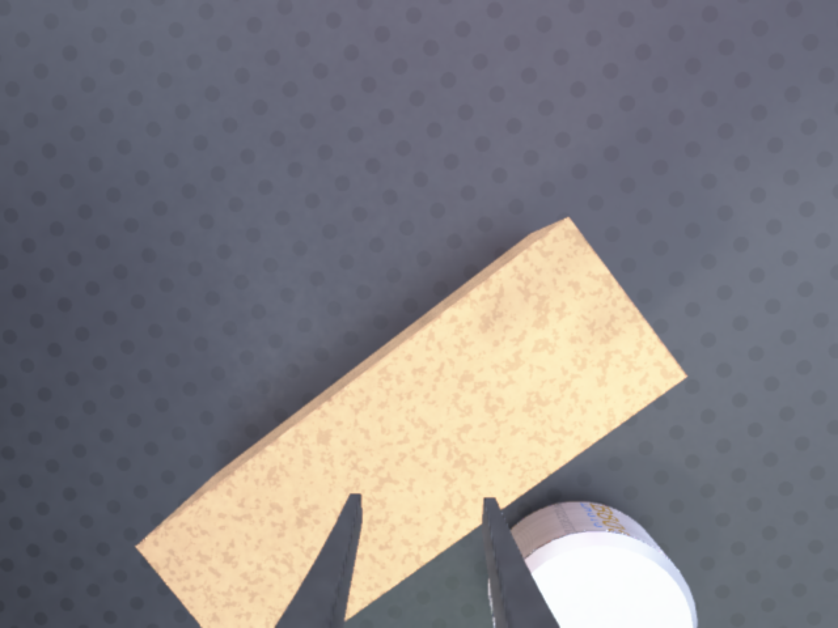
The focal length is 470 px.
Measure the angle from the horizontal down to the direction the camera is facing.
85 degrees
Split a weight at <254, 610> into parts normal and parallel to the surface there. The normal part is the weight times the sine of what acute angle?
90 degrees
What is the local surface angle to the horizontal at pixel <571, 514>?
90 degrees
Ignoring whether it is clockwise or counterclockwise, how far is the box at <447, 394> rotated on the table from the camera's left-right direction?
38 degrees
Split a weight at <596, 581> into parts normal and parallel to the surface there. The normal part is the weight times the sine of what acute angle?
90 degrees
